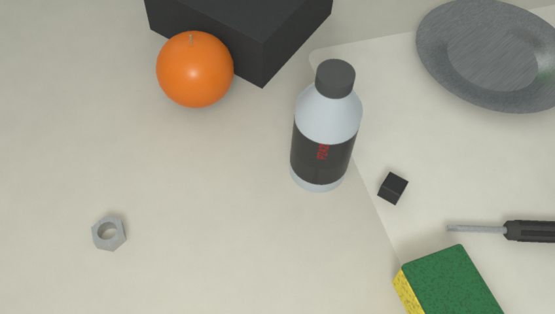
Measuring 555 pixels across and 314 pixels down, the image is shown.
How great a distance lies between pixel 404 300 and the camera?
0.412m

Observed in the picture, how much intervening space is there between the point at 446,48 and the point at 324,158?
0.850ft

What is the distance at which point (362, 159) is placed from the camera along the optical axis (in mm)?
498

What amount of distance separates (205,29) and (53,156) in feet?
0.656

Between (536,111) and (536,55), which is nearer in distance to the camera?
(536,111)

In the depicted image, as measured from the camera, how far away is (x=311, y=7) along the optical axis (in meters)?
0.550

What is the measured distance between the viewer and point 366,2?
0.632 m

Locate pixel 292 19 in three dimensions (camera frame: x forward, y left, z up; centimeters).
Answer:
(52.2, -1.5, 14.4)

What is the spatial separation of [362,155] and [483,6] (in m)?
0.277

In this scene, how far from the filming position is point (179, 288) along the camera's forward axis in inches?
16.51

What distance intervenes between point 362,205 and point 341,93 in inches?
5.38

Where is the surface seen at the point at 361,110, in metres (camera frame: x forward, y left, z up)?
(0.409, -0.069, 0.038)

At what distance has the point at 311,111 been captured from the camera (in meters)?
0.395

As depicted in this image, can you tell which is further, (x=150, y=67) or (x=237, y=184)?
(x=150, y=67)

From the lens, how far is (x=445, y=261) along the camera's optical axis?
399mm

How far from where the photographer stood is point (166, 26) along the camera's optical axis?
0.565 metres

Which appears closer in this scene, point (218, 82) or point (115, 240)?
point (115, 240)
